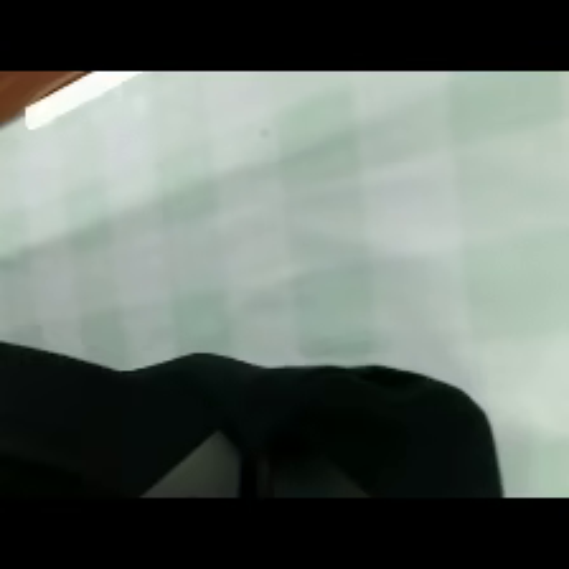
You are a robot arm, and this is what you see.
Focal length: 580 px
What's the spatial distance between the surface at column 49, row 252 and the surface at column 138, row 321?
(a) 8.9 centimetres (b) 18.3 centimetres
Answer:
(a) 8.9 centimetres
ok so the surface at column 537, row 410 and the surface at column 110, row 212, which one is further away from the camera in this shot
(a) the surface at column 110, row 212 (b) the surface at column 537, row 410
Answer:
(a) the surface at column 110, row 212
What is the distance between the surface at column 72, row 214 and the surface at column 110, row 212, measured point to point?
(a) 3.5 centimetres (b) 14.9 centimetres (c) 7.2 centimetres
Answer:
(a) 3.5 centimetres
